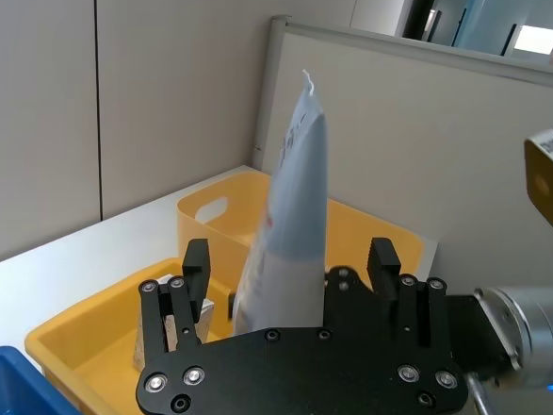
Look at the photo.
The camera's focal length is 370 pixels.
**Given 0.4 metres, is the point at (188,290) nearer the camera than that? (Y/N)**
Y

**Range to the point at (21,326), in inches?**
That's 15.4 inches.

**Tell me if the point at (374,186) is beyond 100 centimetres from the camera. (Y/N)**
N

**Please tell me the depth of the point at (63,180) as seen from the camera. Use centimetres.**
Roughly 51.5 centimetres from the viewpoint.

